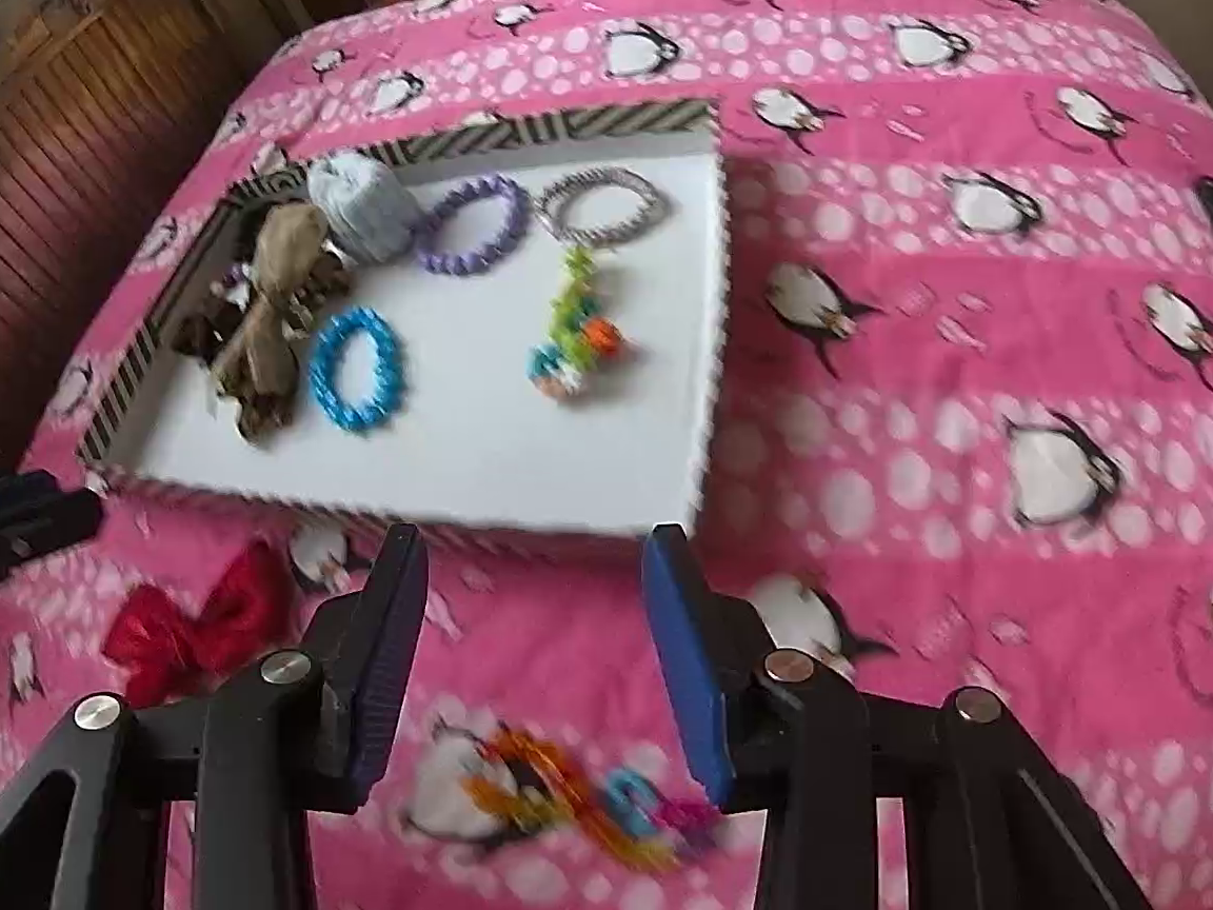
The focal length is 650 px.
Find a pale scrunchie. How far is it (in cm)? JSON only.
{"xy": [362, 199], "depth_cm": 31.9}
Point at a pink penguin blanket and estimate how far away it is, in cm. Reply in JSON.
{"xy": [1000, 451], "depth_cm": 19.0}
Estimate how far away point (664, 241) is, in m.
0.29
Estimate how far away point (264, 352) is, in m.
0.30
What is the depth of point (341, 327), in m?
0.33
